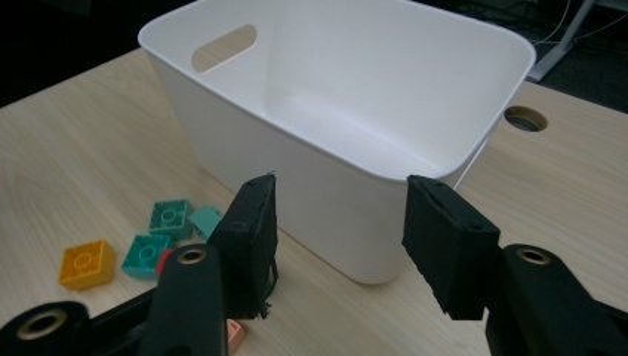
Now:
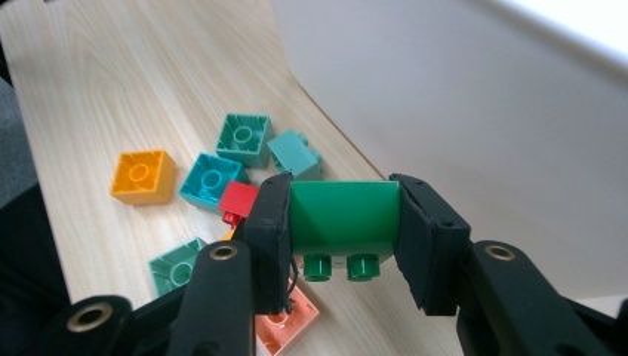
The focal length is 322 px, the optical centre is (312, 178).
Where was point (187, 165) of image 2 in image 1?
[124, 248]
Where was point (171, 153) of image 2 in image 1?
[109, 241]
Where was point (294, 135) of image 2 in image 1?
[208, 208]
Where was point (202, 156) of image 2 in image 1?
[137, 237]
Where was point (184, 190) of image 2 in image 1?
[125, 265]
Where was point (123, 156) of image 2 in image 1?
[67, 251]
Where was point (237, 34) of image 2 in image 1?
[155, 142]
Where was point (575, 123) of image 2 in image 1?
[323, 170]
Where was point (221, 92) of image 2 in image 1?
[147, 188]
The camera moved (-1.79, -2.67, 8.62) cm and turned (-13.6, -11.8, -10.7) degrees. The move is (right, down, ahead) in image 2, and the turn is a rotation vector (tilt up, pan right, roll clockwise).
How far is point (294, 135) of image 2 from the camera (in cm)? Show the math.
Same point in image 1: (208, 208)
Lens distortion: small
Without the rotation = (208, 208) rotated by (13.6, 11.8, 10.7) degrees = (280, 118)
Disparity in y = 118 - 135 = -17 px
Pixels from centre = 118 - 178 = -60 px
Depth = (focal length * move down - pixels from centre * move ahead) / disparity = (322 * (-2.67) - (-60) * 8.62) / (-17) = (-859.74 - (-517.2)) / (-17) = -342.54 / (-17) = 20.1 cm
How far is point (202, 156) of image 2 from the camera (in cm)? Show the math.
Same point in image 1: (137, 237)
Lens distortion: small
Without the rotation = (137, 237) rotated by (13.6, 11.8, 10.7) degrees = (215, 134)
Disparity in y = 134 - 156 = -22 px
Pixels from centre = 134 - 178 = -44 px
Depth = (focal length * move down - pixels from centre * move ahead) / disparity = (322 * (-2.67) - (-44) * 8.62) / (-22) = (-859.74 - (-379.28)) / (-22) = -480.46 / (-22) = 21.8 cm
